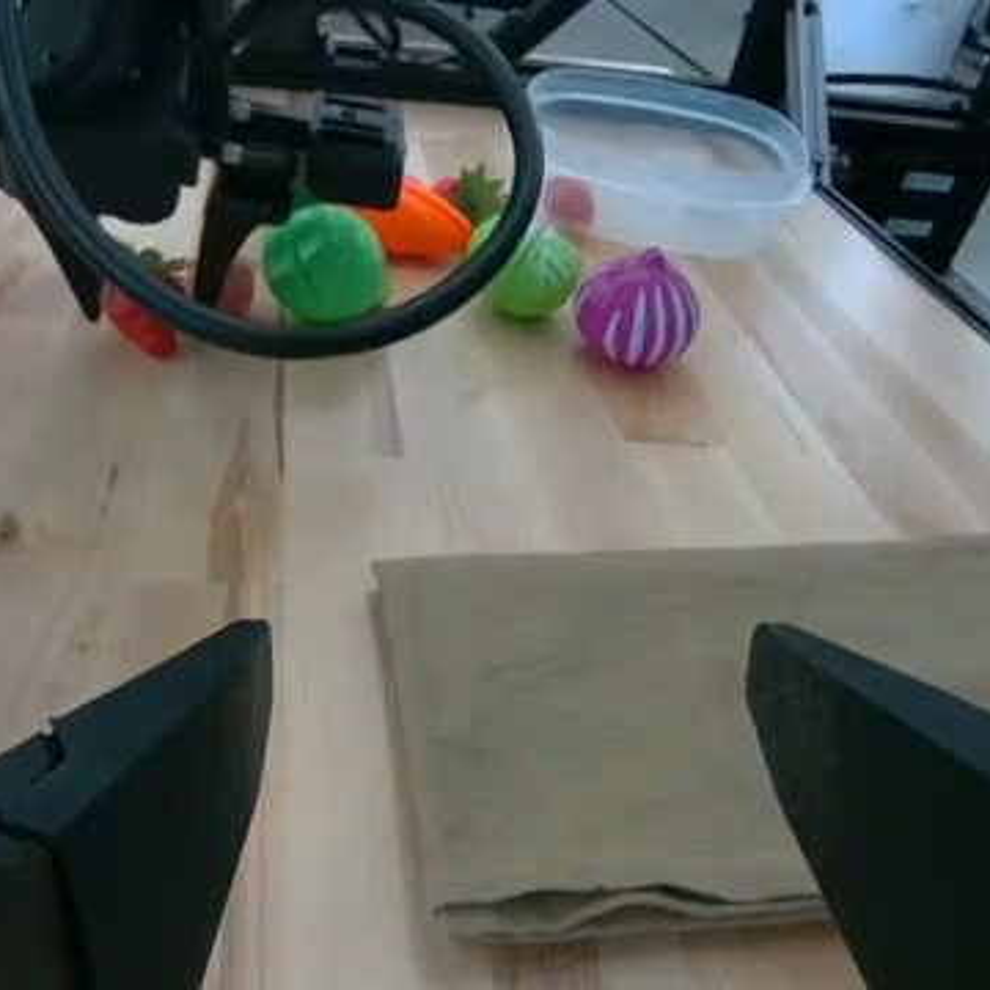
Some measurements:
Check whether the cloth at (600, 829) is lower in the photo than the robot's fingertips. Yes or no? yes
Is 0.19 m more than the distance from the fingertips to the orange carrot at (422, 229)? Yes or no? no
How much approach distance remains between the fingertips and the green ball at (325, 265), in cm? 27 cm
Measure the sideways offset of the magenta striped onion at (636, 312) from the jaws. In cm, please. right by 7 cm
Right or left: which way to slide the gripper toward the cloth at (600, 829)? right
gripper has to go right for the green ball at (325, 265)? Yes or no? no
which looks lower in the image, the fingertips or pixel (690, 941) pixel (690, 941)
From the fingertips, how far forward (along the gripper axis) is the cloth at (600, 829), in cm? 8 cm
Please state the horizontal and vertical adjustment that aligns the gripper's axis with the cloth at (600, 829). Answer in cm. right by 3 cm, down by 9 cm
